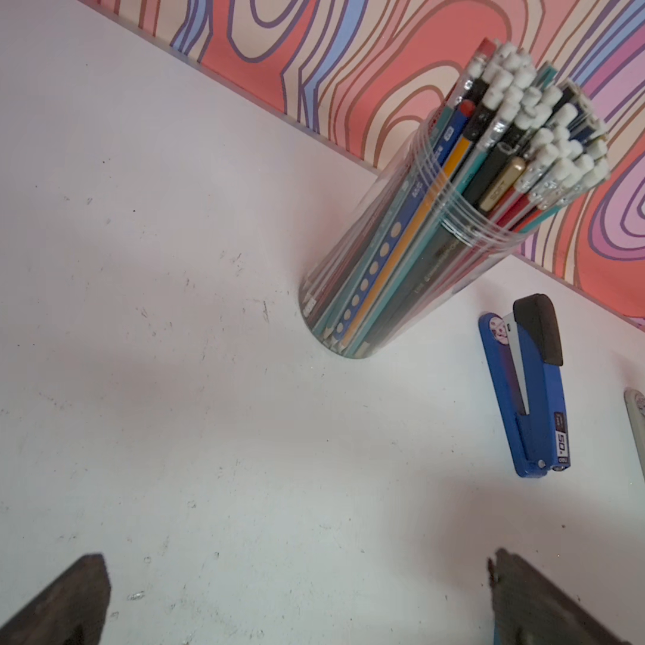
(1) Looking at this picture, how long is the blue stapler @ x=522, y=336? Answer in a sentence.
Solution: Tip to tip, the blue stapler @ x=522, y=336 measures about 139 mm.
(2) please estimate depth for the pencil cup @ x=419, y=244
Answer in a sentence.
Solution: Measured from the camera, the pencil cup @ x=419, y=244 is 218 mm away.
(3) Using depth, how far is the blue stapler @ x=522, y=336 from the pencil cup @ x=419, y=244? Answer in a sentence.
Solution: The real-world distance between the blue stapler @ x=522, y=336 and the pencil cup @ x=419, y=244 is approximately 204 mm.
